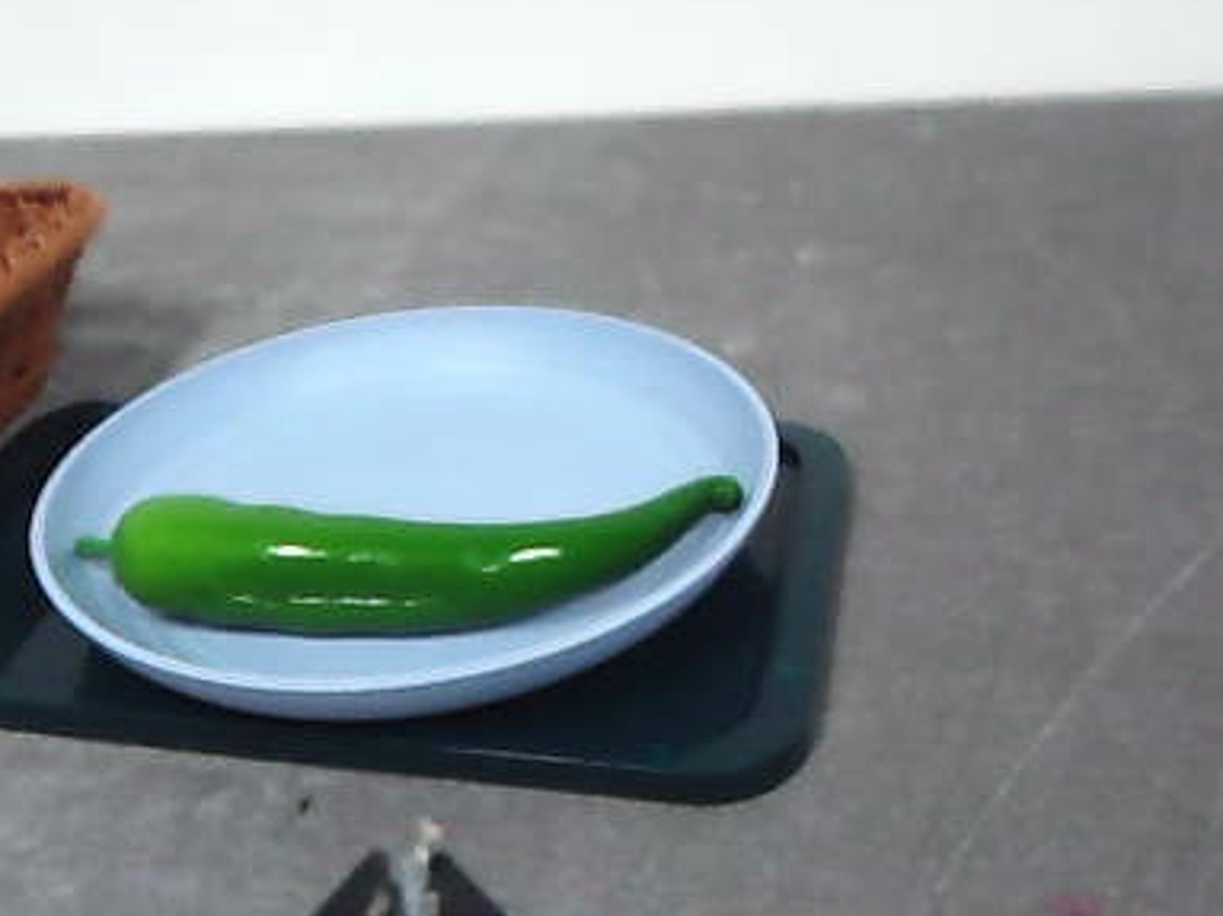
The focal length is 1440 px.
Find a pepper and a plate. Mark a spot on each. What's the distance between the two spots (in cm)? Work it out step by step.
Pepper: pixel (205, 560), depth: about 36.0 cm
Plate: pixel (432, 410), depth: about 45.4 cm
Gap across the image: about 7.8 cm
Depth gap = 45.4 - 36.0 = 9.4 cm
Total distance = sqrt(gap across the image^2 + depth gap^2) = sqrt(7.8^2 + 9.4^2) = 12.2 cm
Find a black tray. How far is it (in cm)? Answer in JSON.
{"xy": [704, 713], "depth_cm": 32.6}
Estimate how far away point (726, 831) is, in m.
0.30
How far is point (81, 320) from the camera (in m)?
0.59
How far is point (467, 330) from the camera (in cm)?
46.0
